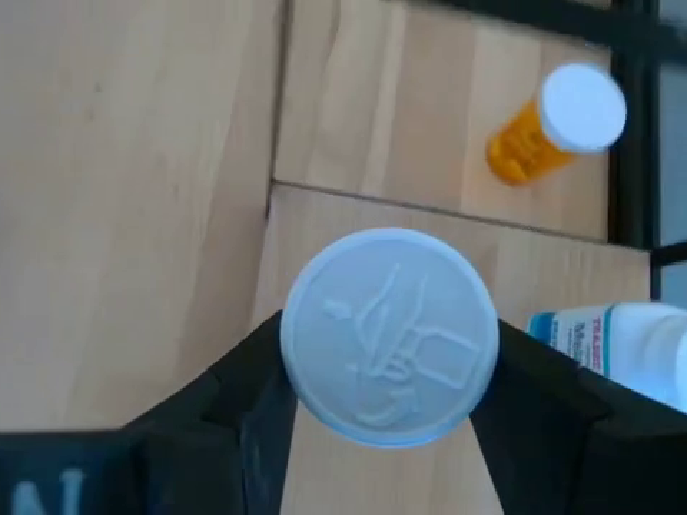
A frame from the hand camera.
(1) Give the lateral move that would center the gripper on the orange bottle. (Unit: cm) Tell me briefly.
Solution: 10.3 centimetres right, more or less.
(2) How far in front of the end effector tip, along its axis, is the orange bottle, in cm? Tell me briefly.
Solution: 13.6 centimetres from the fingertips.
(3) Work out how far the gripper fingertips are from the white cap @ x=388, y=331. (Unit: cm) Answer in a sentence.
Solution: Distance is 3.1 centimetres.
